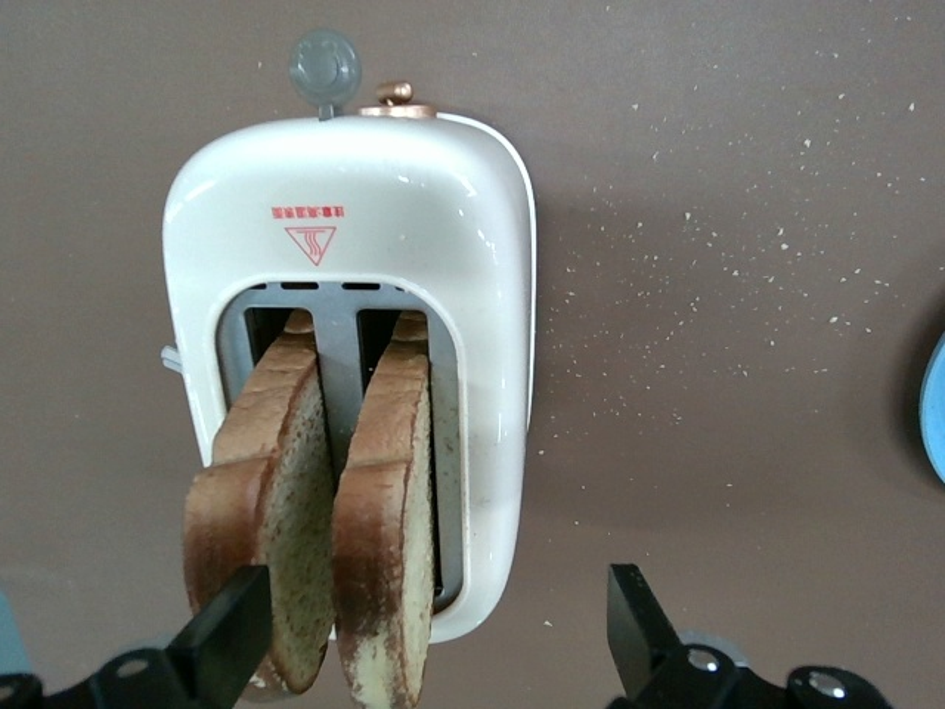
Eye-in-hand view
In image space, the end effector points at the bread at pixel 381,520 after moving up.
Relative to the jaws, the side-to-side position of the bread at pixel 381,520 is 0.6 inches to the left.
